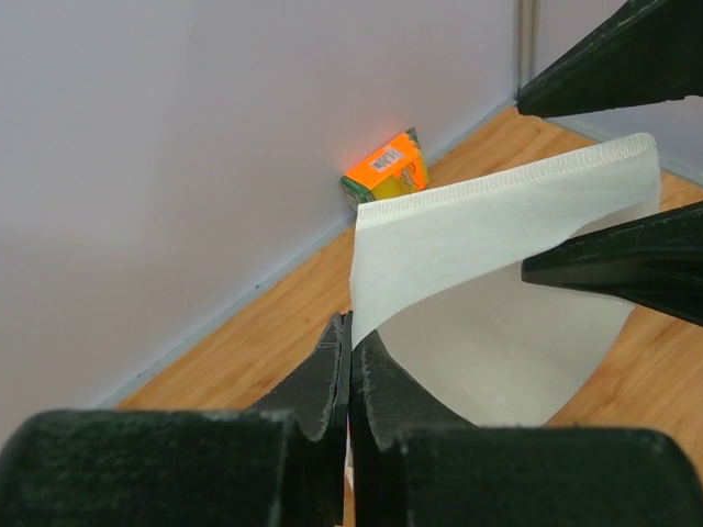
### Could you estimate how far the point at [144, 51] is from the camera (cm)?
51

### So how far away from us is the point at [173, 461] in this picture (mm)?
32

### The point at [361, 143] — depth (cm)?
76

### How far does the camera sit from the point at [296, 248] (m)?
0.80

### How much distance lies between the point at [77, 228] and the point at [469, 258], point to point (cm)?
56

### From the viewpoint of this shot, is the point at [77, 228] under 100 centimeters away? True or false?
true

